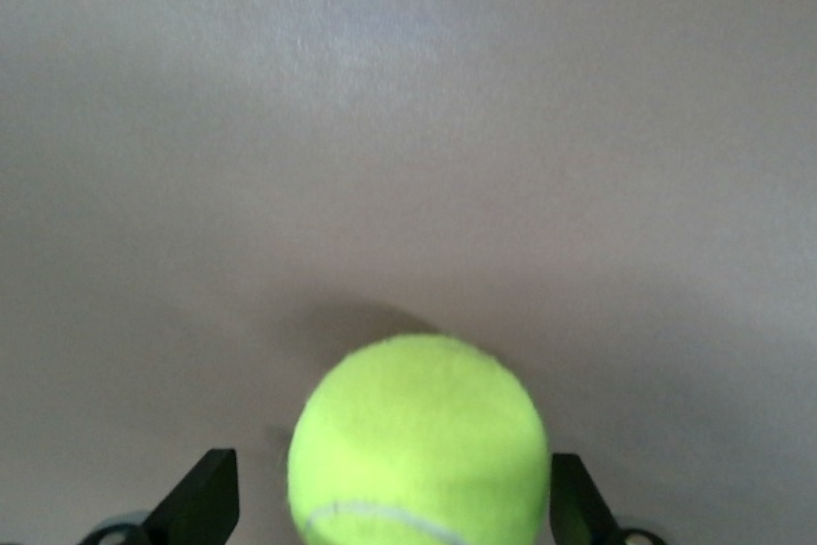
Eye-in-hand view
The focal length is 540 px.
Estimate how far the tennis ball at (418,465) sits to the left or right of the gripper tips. 0.007 m to the right
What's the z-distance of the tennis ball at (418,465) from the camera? Approximately 0.120 m
